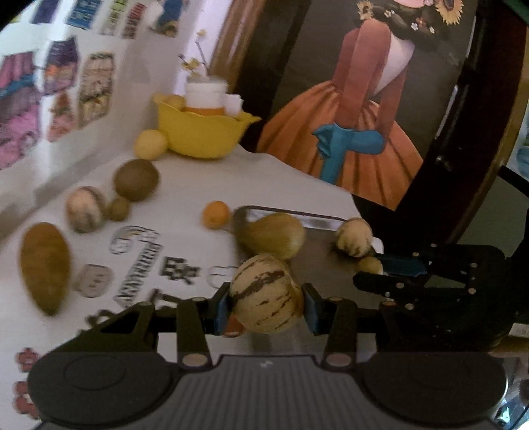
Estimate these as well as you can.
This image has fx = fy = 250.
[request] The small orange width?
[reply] Maybe 0.037 m.
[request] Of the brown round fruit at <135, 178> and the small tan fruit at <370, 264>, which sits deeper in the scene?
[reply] It would be the brown round fruit.
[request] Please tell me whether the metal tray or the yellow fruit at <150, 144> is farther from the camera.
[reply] Looks like the yellow fruit.
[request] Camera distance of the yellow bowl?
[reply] About 0.400 m from the camera.
